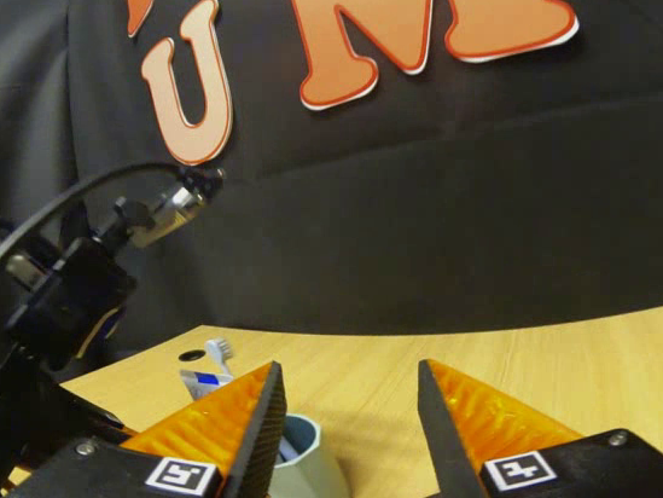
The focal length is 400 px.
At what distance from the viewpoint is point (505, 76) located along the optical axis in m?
0.343

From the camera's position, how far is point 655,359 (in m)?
0.272

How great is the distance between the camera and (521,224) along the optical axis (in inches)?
16.02

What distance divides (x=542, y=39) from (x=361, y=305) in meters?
0.472

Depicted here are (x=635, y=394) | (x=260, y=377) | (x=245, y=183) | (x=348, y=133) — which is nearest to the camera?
(x=260, y=377)

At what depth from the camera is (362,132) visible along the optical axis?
1.531ft

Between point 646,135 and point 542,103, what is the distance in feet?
0.409

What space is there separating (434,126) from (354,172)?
131 millimetres

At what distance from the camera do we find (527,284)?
43.3 centimetres

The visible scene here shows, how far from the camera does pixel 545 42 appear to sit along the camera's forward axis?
299 mm

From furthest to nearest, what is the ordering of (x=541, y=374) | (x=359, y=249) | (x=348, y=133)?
(x=359, y=249)
(x=348, y=133)
(x=541, y=374)

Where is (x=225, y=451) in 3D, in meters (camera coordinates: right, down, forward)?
(-0.030, 0.066, 0.093)

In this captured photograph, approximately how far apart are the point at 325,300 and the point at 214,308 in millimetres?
318

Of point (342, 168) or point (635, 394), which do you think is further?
point (342, 168)

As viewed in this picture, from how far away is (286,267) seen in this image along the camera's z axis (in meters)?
0.640

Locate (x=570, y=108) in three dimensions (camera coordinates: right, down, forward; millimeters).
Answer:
(248, -157, 321)

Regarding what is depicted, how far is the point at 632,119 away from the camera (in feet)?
0.942

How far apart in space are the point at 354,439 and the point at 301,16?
58.4cm

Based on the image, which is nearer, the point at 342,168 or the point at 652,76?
the point at 652,76

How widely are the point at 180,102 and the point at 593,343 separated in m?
0.804

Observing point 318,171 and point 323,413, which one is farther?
point 318,171

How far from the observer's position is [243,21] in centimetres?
50.2

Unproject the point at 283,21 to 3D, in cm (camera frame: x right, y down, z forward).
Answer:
(-7.3, -36.3, 46.1)
